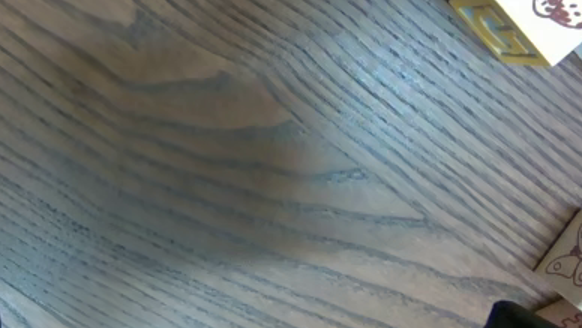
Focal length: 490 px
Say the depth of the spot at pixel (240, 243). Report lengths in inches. 7.5
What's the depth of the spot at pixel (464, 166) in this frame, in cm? 19.4
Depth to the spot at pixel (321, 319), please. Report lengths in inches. 8.0
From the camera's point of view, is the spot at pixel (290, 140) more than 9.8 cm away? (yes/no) yes
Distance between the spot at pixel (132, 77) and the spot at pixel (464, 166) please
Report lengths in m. 0.128
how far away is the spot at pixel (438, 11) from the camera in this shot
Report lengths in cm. 17.9
